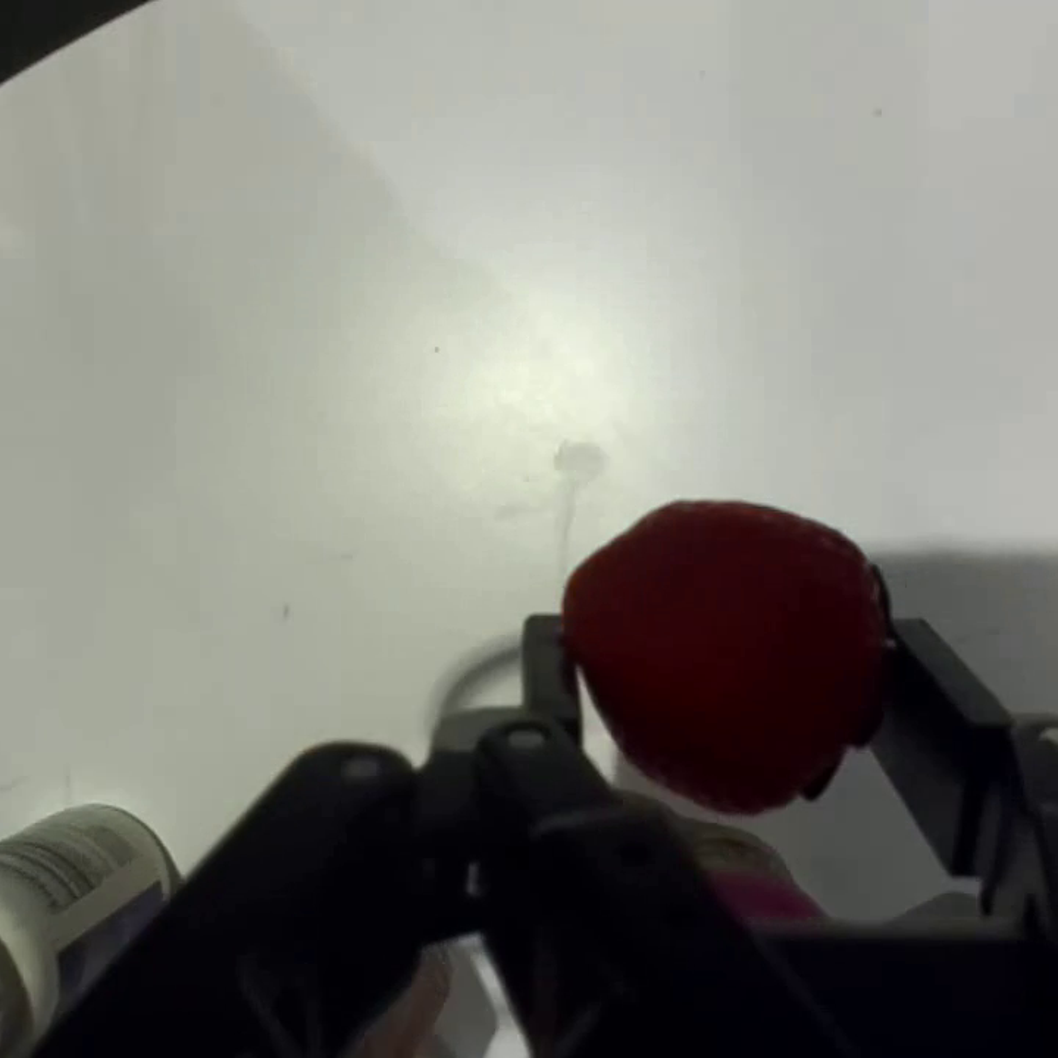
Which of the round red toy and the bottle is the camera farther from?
bottle
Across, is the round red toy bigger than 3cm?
yes
